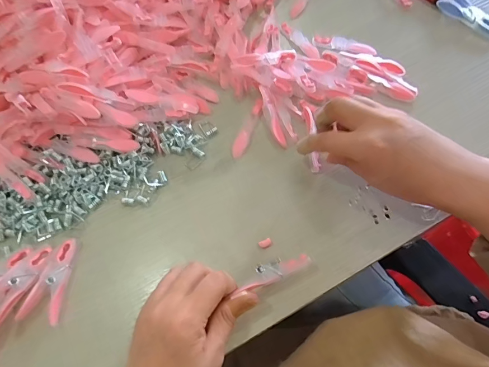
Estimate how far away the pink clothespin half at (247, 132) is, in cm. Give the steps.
Opposite edges: (262, 100), (233, 157)
True size ≈ 7.2 cm
Apparent size = √((262 - 233)² + (157 - 100)²) = 64 px
Focal length ≈ 330 px
Depth = focal length · true size / apparent size = 330 · 7.2 / 64 = 37.1 cm
